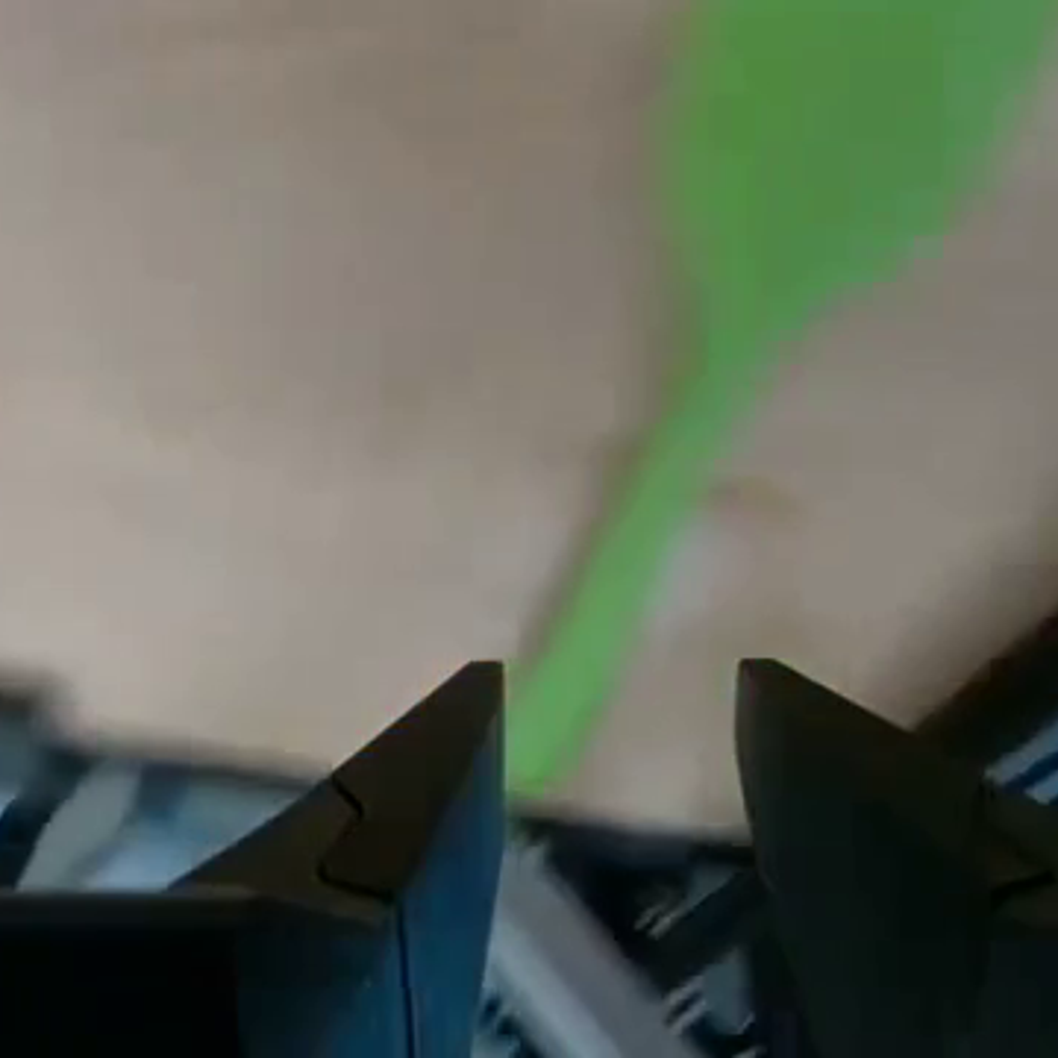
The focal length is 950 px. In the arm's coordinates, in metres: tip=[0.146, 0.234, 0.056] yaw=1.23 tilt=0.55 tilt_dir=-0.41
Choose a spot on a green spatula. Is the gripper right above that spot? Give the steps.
Green spatula: at (771, 295)
Going straight down, the gripper lands at: (614, 366)
Gap right in the picture ≈ 0.021 m
Gap up in the picture ≈ 0.014 m
Picture right, in the arm's axes = (cos(yaw), sin(yaw)) = (cos(1.23), sin(1.23)) = (0.334, 0.942)
Picture up, in the arm's axes = (-sin(yaw), cos(yaw)) = (-0.942, 0.334)
Move = gap right × picture right + gap up × picture up = 0.021 × (0.334, 0.942) + 0.014 × (-0.942, 0.334) = (-0.006, 0.024) m
New position = tip + move = (0.146, 0.234) + (-0.006, 0.024) = (0.140, 0.258) m
Length of the move = √((-0.006)² + 0.024²) = 0.025 m
Lined up (within 0.02 m)? 0.025 ≥ 0.02, so no
